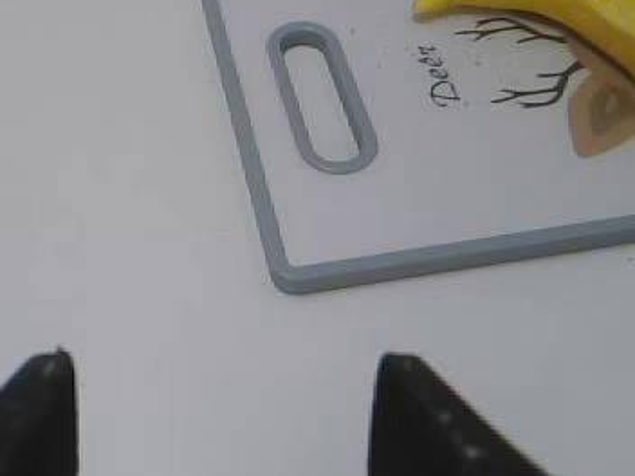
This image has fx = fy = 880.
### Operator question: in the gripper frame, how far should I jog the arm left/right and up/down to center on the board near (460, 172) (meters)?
Right by 0.119 m and down by 0.071 m.

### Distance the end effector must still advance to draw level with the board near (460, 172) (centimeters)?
Approximately 30.5 cm.

